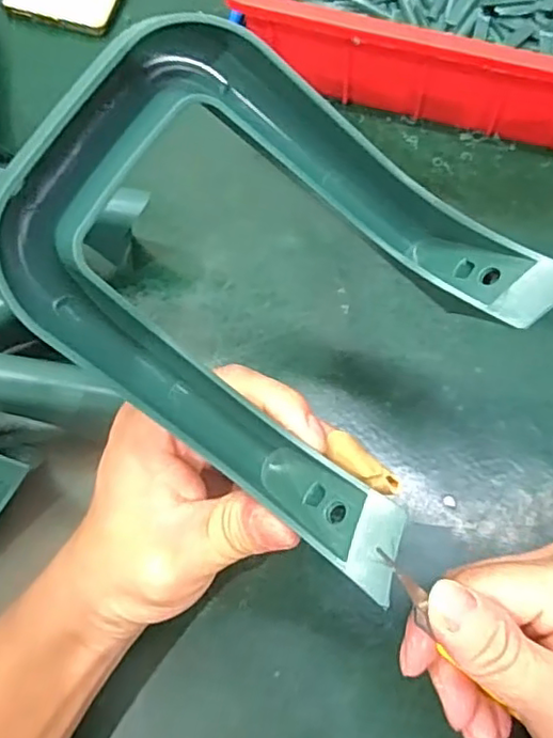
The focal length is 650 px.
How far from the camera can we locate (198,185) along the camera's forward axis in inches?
16.03

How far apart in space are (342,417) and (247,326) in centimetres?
7.6

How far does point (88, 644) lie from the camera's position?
258 millimetres

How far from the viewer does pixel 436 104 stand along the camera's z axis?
0.388m

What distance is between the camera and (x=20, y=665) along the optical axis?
257mm

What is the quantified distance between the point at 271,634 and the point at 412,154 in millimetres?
289

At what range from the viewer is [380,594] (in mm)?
199

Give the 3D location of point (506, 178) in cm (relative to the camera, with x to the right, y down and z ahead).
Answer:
(14.3, -11.8, 39.0)

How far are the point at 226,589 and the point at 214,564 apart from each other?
0.348 ft

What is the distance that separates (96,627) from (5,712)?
47mm

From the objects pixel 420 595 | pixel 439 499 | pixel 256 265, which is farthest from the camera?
pixel 256 265

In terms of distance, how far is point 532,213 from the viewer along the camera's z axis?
0.380 m

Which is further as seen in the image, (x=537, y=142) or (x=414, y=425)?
(x=537, y=142)

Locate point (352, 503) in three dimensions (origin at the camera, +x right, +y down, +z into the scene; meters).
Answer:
(0.026, 0.044, 0.215)

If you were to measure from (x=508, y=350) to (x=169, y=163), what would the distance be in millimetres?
237

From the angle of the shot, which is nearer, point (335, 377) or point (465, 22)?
point (335, 377)

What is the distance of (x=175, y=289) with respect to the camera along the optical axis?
38.3 cm

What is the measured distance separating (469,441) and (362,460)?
0.137 metres

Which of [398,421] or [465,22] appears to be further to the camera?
[465,22]

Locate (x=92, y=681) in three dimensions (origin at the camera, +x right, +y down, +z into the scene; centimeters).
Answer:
(-7.3, 12.6, 27.0)

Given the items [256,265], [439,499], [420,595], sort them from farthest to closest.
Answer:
[256,265]
[439,499]
[420,595]

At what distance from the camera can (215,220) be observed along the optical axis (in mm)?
399

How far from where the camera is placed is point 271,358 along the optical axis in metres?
0.364
